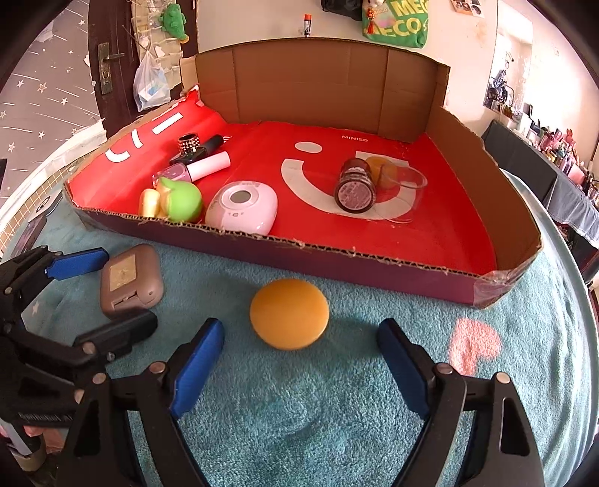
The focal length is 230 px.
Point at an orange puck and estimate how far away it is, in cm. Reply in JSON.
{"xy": [290, 310], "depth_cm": 10.4}
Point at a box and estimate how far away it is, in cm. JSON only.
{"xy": [354, 88], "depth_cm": 23.5}
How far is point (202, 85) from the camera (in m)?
0.26
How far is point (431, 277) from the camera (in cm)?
9.5
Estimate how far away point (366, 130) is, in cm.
27.8
